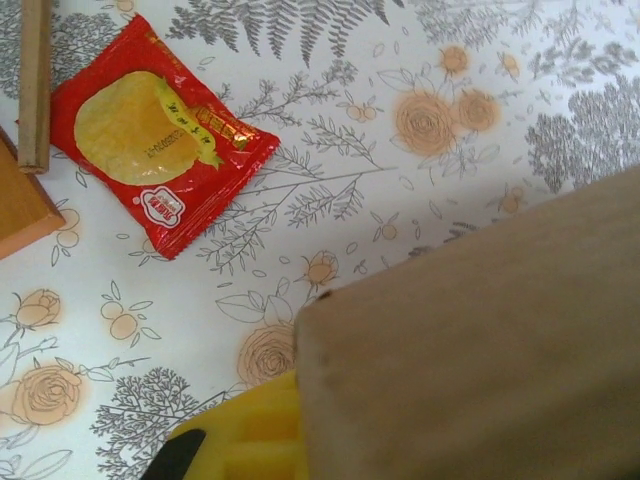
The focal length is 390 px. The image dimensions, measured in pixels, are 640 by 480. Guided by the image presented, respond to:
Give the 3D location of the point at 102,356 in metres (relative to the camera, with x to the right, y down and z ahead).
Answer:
(-0.107, 0.056, 0.187)

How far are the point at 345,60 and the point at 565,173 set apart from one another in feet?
0.56

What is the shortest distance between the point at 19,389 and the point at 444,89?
0.954 ft

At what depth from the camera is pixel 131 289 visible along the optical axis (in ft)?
0.64

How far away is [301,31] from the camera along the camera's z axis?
24.3cm

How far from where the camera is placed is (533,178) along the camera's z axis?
26.5 cm

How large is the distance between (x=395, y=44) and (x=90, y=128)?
0.628 feet

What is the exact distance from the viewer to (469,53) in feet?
0.89

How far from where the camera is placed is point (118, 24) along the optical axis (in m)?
0.22

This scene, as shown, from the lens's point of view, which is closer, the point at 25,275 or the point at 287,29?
the point at 25,275

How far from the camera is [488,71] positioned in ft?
0.89

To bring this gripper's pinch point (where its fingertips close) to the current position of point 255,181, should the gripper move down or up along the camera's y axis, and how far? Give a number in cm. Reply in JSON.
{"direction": "up", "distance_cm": 6.8}

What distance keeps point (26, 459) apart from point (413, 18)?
330 mm

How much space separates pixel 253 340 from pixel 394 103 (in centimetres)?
16.9

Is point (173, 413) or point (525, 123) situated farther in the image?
point (525, 123)

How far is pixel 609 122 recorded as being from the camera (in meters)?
0.29

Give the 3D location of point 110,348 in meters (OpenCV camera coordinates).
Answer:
(-0.104, 0.053, 0.188)

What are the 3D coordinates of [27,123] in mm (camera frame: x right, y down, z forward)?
(-134, -53, 174)

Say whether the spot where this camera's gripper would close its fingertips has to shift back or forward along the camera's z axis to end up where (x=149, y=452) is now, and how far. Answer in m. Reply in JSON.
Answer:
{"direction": "back", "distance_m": 0.036}

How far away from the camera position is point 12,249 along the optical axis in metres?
0.18

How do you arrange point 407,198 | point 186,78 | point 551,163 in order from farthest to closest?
point 551,163, point 407,198, point 186,78

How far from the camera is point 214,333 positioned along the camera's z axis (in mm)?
200

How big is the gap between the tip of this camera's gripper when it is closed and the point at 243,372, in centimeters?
12.0

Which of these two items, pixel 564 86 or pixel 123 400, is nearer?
pixel 123 400

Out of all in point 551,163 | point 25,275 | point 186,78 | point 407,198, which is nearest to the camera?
point 25,275

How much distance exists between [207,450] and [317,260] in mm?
163

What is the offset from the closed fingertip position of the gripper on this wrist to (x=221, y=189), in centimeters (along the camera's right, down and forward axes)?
(-5.5, -6.1, 10.8)
